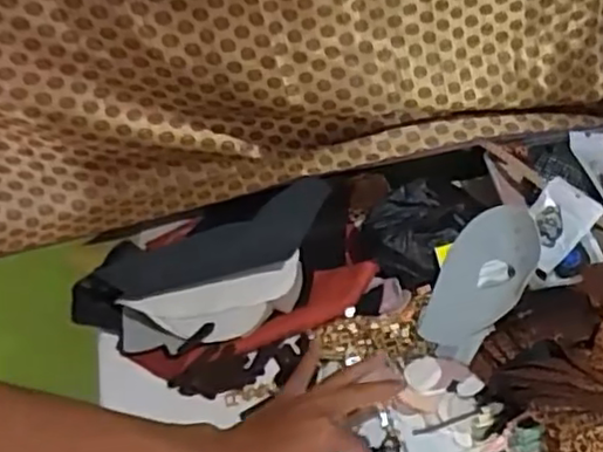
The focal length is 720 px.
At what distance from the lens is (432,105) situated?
2.679ft

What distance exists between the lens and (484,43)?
0.787 metres

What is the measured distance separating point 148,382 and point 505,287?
0.399m

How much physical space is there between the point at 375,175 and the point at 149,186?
0.933 ft

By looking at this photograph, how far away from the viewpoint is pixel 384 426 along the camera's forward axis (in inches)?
28.12

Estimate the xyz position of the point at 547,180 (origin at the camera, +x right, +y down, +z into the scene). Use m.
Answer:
(0.288, -0.052, 0.802)

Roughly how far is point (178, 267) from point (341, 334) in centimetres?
18.4

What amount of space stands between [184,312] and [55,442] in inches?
10.47

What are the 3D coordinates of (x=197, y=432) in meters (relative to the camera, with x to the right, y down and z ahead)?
(-0.076, 0.157, 0.593)

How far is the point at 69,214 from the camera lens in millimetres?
919

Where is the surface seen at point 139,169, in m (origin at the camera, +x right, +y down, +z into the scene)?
(-0.192, -0.073, 0.914)

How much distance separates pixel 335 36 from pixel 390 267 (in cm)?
25.8

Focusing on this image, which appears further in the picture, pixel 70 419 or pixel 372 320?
pixel 372 320

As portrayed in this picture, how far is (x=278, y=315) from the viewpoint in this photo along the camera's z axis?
78.3 cm

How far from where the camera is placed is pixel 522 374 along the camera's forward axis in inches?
26.13

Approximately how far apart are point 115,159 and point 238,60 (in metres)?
0.220

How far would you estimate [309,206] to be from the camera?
80.5cm

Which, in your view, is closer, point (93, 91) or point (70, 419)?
point (70, 419)

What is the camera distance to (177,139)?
856 mm

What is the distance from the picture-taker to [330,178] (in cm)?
83.2
